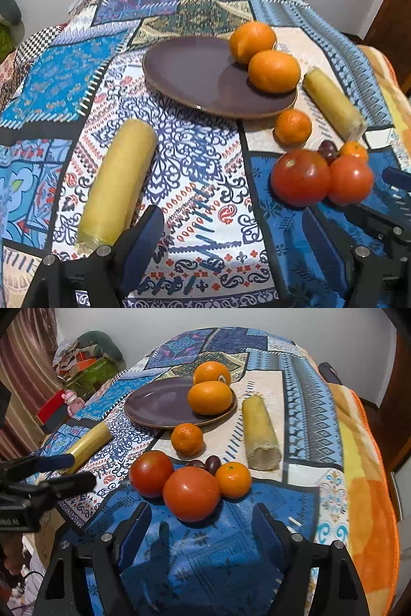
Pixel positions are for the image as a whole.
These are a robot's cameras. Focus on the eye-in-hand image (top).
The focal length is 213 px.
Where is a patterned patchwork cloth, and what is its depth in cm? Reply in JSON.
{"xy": [199, 171], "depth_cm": 17.3}
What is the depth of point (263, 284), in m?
0.120
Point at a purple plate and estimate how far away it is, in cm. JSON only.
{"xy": [192, 74], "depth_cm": 24.7}
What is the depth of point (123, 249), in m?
0.070
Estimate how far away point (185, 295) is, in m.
0.108
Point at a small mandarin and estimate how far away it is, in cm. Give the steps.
Pixel: (293, 127)
Edges: (275, 120), (308, 139)
Size in the image = sqrt((308 - 275)^2 + (139 - 120)^2) = 38 px
True size ≈ 3.7 cm
Distance from the camera = focal length * true size / size in the image = 213 * 3.7 / 38 = 20.7 cm
